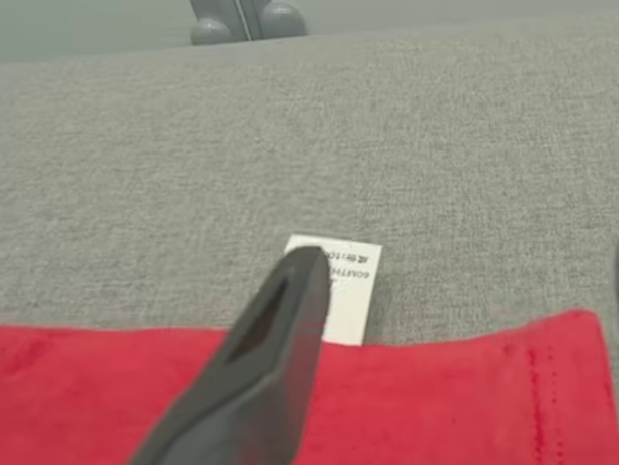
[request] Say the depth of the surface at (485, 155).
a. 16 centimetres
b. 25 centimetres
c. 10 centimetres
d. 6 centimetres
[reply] b
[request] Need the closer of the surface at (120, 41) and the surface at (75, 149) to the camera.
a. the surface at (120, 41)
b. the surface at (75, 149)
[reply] b
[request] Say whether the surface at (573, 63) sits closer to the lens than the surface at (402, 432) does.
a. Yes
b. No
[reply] b
